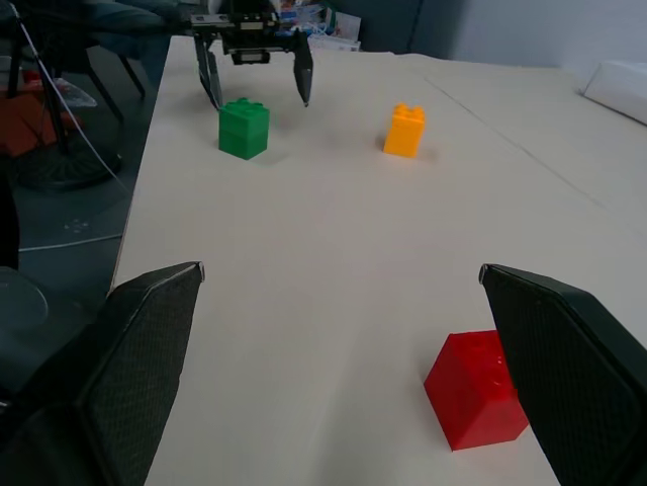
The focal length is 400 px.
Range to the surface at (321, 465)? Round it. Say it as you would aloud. Six inches
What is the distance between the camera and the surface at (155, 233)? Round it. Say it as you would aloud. Ten inches
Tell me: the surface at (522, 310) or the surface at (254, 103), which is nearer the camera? The surface at (522, 310)
